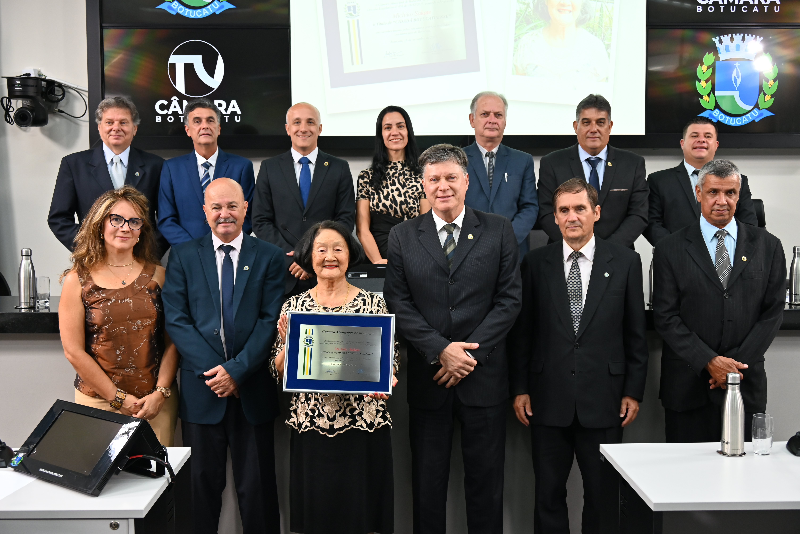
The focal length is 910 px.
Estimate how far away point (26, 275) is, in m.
3.97
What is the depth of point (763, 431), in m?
2.85
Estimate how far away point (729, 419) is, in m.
2.89
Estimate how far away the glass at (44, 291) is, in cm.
388.1
